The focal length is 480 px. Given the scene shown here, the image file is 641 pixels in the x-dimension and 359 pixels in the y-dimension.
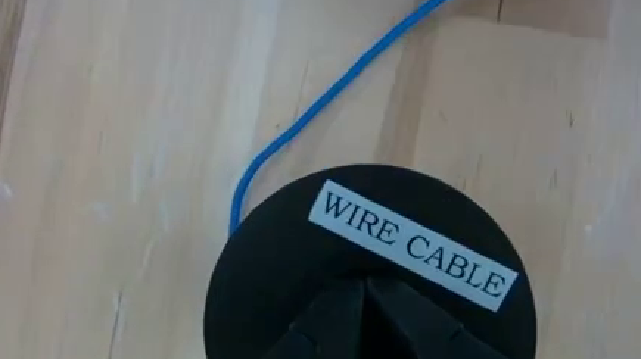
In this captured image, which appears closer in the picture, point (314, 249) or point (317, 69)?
point (314, 249)

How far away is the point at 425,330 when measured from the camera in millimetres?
72

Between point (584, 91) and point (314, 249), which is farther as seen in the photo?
point (584, 91)

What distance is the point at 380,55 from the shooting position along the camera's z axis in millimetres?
135

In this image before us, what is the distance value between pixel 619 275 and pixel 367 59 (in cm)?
8.8

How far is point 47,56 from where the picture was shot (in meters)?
0.138

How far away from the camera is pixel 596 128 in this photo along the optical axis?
0.130 m

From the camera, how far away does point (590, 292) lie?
125 mm

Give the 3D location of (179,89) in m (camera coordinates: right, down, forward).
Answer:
(-0.040, -0.026, 0.136)

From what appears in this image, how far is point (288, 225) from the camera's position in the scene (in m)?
0.101

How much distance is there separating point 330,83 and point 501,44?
0.048 metres

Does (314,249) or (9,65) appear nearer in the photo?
(314,249)

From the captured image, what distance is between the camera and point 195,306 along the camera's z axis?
0.128 metres

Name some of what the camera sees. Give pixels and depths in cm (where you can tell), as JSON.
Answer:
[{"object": "black spool", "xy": [270, 281], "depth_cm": 9.9}, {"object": "thin blue cord", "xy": [330, 90]}]

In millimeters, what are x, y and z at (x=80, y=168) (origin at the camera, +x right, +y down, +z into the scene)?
(-69, -3, 134)

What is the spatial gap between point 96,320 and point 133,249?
2.2 centimetres

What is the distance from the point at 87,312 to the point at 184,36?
3.27 inches

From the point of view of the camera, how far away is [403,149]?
5.17 inches
